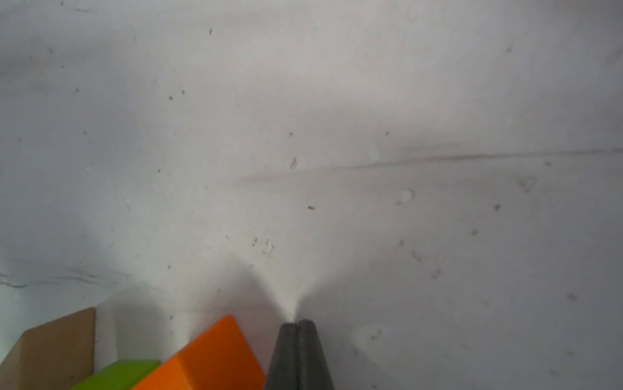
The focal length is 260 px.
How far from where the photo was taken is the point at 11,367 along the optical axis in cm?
10.9

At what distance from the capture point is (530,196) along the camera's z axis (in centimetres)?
8.1

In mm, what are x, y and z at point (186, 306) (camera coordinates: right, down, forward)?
(-57, 47, 115)

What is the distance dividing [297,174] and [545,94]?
7.9cm

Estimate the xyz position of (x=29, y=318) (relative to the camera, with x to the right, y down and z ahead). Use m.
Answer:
(-0.171, 0.069, 0.148)

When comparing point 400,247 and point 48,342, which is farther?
point 48,342

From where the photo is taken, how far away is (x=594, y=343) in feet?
0.254

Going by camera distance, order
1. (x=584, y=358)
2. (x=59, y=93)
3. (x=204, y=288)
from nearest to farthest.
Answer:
(x=584, y=358) < (x=204, y=288) < (x=59, y=93)

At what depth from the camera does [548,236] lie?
8.0 cm

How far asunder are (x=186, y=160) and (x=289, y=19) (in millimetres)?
70

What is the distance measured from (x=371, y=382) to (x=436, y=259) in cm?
4.7

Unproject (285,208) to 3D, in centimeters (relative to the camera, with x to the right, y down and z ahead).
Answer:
(-1.1, 0.5, 10.1)

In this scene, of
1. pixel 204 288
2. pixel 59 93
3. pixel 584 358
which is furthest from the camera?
pixel 59 93

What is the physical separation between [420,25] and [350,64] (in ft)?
0.081

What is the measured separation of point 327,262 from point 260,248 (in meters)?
0.028

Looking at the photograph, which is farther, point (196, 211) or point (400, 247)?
point (196, 211)

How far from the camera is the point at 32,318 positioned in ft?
0.482

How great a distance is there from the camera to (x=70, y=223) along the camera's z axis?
0.448 ft

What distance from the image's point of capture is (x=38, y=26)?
0.478ft

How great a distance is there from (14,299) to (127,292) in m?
0.098

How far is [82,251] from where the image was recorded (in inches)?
5.27

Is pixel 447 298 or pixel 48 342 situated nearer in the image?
pixel 447 298

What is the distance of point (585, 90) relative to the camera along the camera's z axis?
0.077 m
